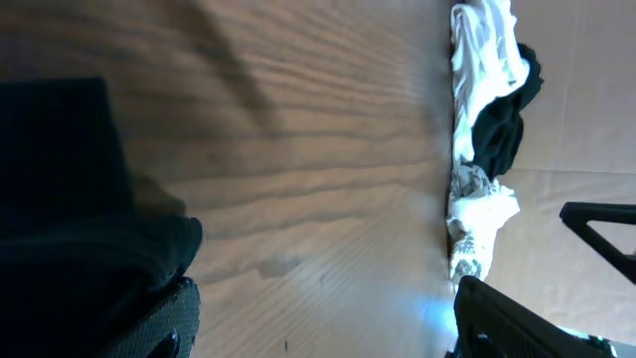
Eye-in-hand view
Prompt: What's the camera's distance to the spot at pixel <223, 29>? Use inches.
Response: 4.2

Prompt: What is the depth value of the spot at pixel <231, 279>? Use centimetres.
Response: 12.0

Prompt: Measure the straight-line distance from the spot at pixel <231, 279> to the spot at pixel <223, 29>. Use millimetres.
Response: 89

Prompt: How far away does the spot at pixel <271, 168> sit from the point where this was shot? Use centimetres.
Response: 13.5

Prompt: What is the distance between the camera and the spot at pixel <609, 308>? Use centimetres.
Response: 77.7

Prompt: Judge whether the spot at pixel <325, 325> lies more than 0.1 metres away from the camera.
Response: yes

